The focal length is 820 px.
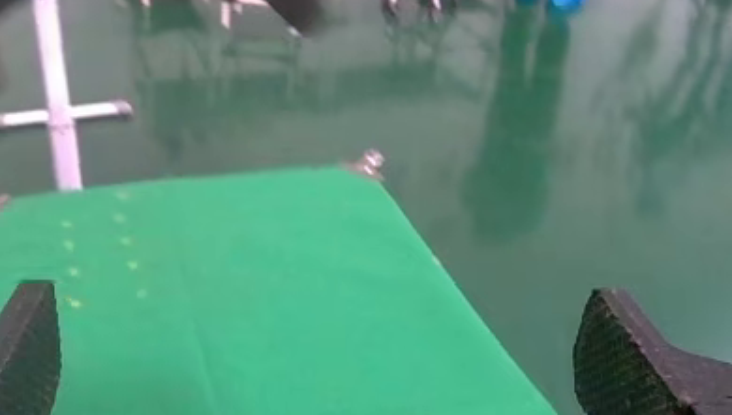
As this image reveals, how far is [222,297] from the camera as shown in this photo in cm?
97.6

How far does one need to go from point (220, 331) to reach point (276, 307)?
0.254 ft

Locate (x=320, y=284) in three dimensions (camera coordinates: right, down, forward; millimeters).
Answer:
(-59, 96, 1009)

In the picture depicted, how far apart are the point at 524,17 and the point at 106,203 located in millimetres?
3391

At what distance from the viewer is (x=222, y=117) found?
10.479 feet

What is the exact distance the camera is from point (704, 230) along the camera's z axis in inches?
104.54

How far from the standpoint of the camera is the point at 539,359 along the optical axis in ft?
6.91

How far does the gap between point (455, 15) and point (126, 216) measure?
10.863ft

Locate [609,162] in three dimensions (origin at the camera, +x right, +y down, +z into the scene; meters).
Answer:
(0.835, -0.151, 2.986)

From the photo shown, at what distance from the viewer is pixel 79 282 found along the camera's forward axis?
99.3cm

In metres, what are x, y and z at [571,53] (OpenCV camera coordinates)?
(0.897, -0.677, 3.822)

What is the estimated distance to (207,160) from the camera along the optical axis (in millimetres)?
2899

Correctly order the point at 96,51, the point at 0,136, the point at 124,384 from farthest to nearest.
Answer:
the point at 96,51 > the point at 0,136 > the point at 124,384

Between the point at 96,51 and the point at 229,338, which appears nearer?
the point at 229,338

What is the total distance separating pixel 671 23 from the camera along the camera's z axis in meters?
4.18

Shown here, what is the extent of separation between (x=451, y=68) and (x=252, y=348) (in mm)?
2897

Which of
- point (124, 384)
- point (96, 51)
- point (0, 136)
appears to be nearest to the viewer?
point (124, 384)

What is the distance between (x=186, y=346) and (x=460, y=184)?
78.72 inches

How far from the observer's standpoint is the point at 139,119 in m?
3.15

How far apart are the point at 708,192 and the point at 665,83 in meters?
0.87

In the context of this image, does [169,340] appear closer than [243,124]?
Yes

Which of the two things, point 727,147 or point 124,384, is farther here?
point 727,147

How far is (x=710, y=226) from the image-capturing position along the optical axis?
267.1cm
